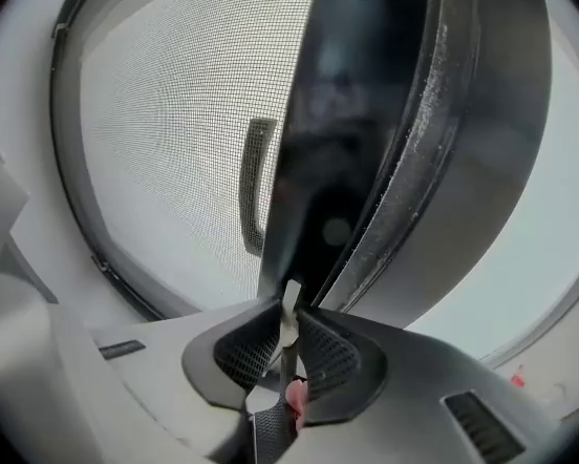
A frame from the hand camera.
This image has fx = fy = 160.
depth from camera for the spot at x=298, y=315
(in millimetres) 103mm
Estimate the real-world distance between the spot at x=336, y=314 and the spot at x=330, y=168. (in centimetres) 8.1cm
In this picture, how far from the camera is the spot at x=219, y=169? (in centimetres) 12.5cm
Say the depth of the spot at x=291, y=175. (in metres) 0.077m
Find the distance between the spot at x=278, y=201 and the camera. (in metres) 0.087m
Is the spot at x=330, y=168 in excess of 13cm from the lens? no
